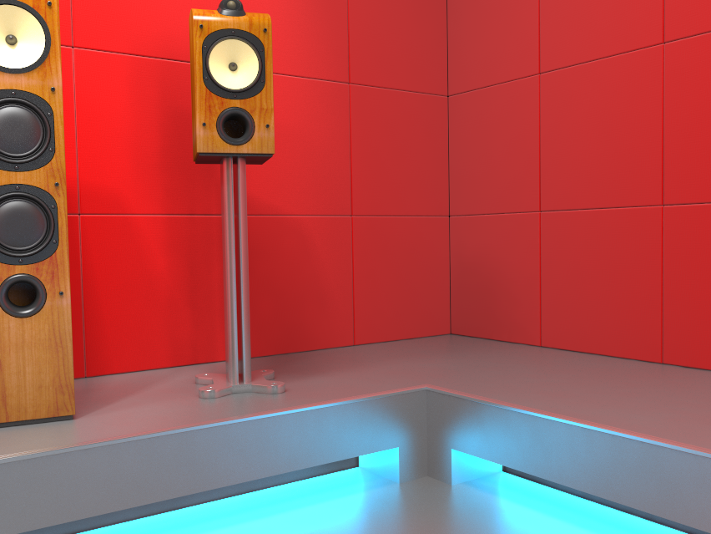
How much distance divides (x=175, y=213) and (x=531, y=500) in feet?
4.65

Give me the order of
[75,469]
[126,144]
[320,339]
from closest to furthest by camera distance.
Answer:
[75,469] < [126,144] < [320,339]

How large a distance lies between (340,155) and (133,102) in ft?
2.58

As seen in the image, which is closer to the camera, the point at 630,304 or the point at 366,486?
the point at 366,486

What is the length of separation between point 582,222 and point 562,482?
115 centimetres

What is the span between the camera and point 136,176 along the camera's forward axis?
7.77 ft

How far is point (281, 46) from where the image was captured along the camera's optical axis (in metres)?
2.65

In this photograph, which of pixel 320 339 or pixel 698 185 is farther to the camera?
pixel 320 339

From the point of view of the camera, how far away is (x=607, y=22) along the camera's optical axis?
8.02ft

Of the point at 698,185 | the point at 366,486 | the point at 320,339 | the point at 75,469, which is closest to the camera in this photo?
the point at 75,469

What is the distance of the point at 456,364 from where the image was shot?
2387 mm

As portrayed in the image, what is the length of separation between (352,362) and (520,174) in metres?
0.97

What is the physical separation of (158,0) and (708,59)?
1702mm

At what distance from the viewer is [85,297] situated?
2.29m

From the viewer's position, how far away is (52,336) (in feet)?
5.66

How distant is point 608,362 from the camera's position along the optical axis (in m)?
2.37

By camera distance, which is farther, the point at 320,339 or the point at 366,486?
the point at 320,339

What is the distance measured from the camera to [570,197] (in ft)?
8.52

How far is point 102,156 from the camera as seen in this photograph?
2307mm

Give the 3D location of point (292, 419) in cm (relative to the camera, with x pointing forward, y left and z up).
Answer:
(180, 15, -37)

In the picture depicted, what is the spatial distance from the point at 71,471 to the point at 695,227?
183 cm

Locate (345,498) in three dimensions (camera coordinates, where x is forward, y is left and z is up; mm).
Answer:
(1888, 27, -593)

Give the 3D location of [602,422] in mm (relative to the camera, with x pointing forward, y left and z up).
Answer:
(1613, -544, -342)
